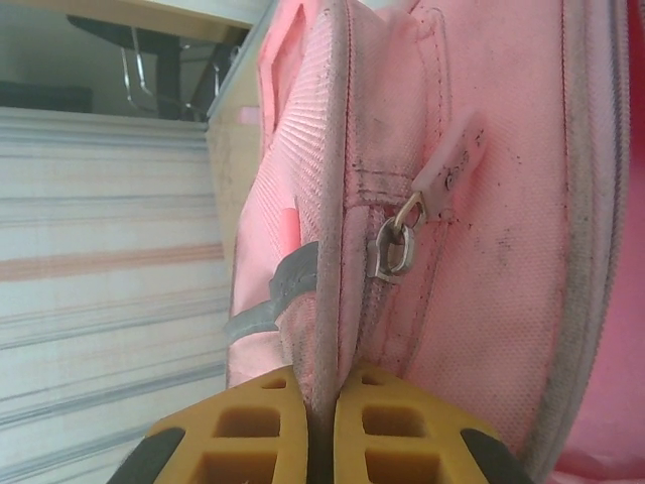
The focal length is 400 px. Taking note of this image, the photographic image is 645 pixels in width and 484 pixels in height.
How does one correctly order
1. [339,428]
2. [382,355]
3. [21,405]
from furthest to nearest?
[21,405] → [382,355] → [339,428]

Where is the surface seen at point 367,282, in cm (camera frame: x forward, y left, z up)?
(8.1, -0.9, -0.9)

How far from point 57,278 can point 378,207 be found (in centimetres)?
66.8

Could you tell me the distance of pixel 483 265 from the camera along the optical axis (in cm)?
9.2

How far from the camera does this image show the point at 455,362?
0.091 m

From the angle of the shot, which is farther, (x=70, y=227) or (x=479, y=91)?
(x=70, y=227)

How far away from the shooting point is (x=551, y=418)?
8.3cm

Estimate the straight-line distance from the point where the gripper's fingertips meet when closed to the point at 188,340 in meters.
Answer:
0.649

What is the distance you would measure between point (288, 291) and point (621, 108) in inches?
3.16

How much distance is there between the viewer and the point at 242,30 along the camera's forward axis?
23.38 inches

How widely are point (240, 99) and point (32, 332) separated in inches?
18.06

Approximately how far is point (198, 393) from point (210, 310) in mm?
143

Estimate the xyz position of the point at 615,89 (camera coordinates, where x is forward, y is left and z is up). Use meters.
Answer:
(0.083, -0.062, 0.032)

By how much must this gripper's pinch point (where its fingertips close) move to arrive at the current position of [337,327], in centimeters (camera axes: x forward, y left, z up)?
(-1.8, -0.1, 1.9)

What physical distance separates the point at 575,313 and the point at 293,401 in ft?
0.199

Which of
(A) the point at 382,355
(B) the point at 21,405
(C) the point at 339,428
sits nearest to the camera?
(C) the point at 339,428

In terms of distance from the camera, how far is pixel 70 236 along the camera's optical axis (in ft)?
2.019

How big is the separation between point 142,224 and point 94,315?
165 millimetres

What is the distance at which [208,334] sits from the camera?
2.301 feet

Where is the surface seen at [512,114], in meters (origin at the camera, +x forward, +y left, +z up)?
(0.094, -0.045, 0.030)

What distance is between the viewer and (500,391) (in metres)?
0.086

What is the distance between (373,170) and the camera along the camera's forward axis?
85mm

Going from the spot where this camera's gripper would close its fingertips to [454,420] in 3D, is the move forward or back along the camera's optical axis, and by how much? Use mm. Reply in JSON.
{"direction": "back", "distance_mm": 27}

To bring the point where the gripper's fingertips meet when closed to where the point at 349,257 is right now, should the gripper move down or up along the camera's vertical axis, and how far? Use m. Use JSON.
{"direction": "up", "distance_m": 0.032}

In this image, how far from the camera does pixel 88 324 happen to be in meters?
0.609

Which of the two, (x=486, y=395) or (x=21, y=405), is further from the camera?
(x=21, y=405)

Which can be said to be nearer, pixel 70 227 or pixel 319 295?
pixel 319 295
